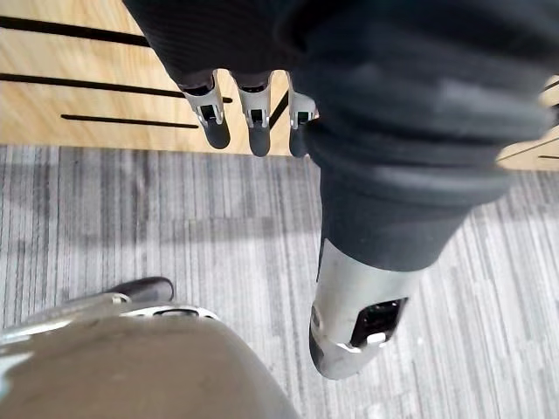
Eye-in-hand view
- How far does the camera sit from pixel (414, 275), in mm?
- Around 70 millimetres
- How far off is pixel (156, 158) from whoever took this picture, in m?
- Around 0.563 metres
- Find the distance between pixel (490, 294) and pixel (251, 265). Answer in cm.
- Around 78.2 centimetres
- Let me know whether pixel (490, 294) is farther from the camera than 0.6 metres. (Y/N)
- Y
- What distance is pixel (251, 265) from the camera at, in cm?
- Around 58.8 centimetres
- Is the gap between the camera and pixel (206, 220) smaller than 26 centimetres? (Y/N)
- N
